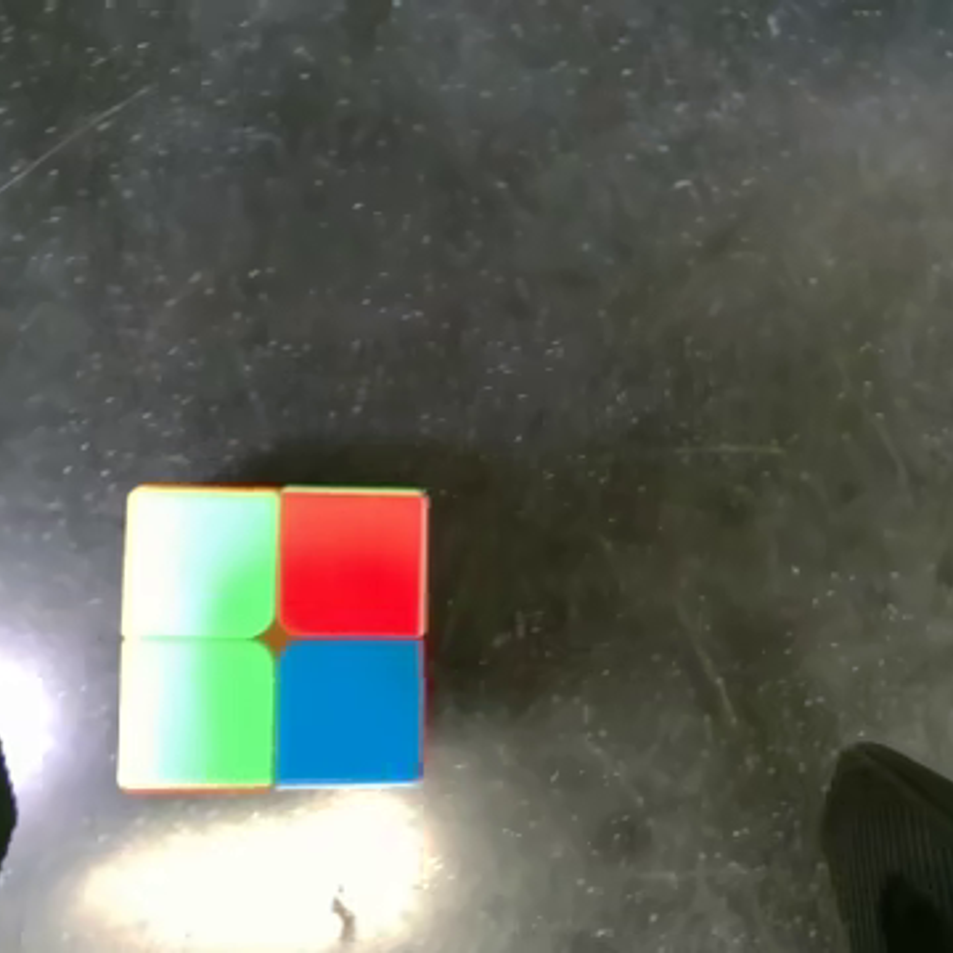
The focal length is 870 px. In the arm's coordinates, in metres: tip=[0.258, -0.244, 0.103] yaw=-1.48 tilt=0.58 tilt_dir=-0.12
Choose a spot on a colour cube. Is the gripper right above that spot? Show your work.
Colour cube: at (276, 639)
Going straight down, the gripper lands at: (384, 683)
Offset right in the image ≈ -0.018 m
Offset up in the image ≈ 0.008 m
Image right, in the arm's axes = (cos(yaw), sin(yaw)) = (cos(-1.48), sin(-1.48)) = (0.091, -0.996)
Image up, in the arm's axes = (-sin(yaw), cos(yaw)) = (0.996, 0.091)
Move = offset right × image right + offset up × image up = -0.018 × (0.091, -0.996) + 0.008 × (0.996, 0.091) = (0.006, 0.019) m
New position = tip + move = (0.258, -0.244) + (0.006, 0.019) = (0.264, -0.225) m
Length of the move = √(0.006² + 0.019²) = 0.01992 m
Lined up (within 0.02 m)? 0.01992 < 0.02, so yes
